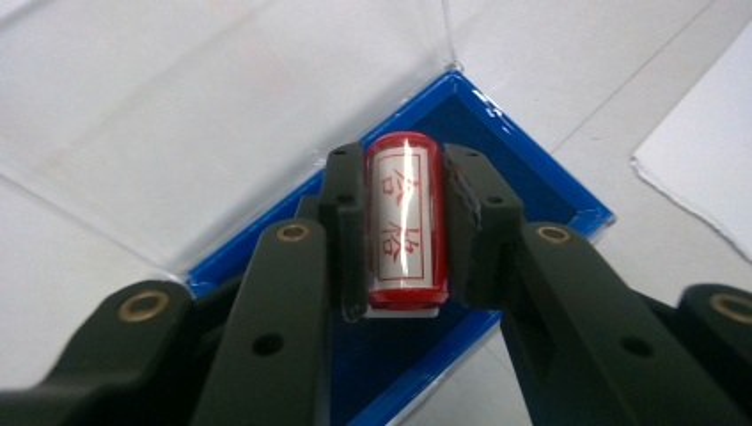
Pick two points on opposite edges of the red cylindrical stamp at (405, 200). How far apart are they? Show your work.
Real size ≈ 4.9 cm
Endpoints: (403, 132), (409, 309)
Apparent size = √((409 - 403)² + (309 - 132)²) = 177 px
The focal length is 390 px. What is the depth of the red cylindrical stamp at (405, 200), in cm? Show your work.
Distance from the camera = focal length · real size / apparent size = 390 · 4.9 / 177 = 10.8 cm
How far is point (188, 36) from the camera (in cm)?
18.9
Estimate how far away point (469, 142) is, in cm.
14.9
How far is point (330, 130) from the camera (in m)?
0.17
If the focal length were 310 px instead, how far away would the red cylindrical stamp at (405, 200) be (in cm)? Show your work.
Distance from the camera = focal length · real size / apparent size = 310 · 4.9 / 177 = 8.6 cm
